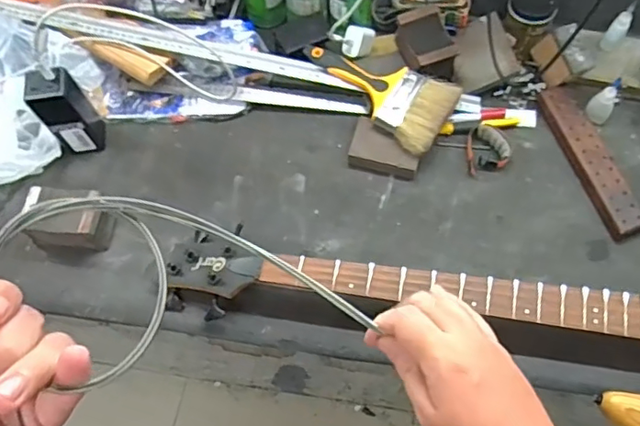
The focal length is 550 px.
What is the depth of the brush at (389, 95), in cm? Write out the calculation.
Edges: (310, 48), (441, 129)
Physical size across the view: about 22.5 cm
Size in the image = sqrt((441 - 310)^2 + (129 - 48)^2) = 154 px
Distance from the camera = focal length * physical size / size in the image = 550 * 22.5 / 154 = 80.4 cm
